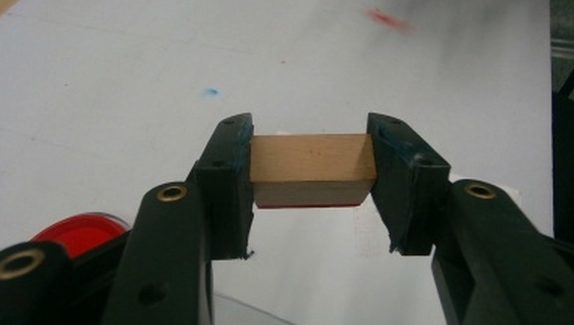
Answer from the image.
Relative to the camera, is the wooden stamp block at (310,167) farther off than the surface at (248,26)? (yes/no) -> No.
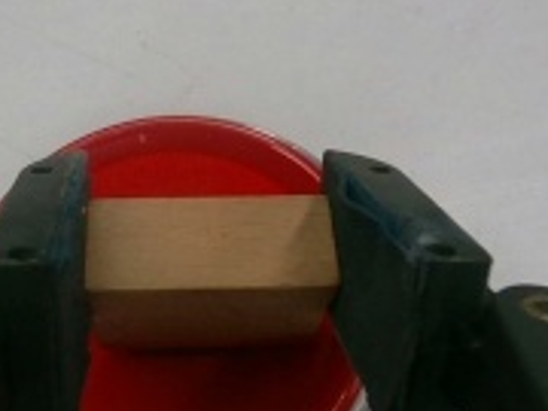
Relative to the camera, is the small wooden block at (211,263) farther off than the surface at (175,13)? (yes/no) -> No.
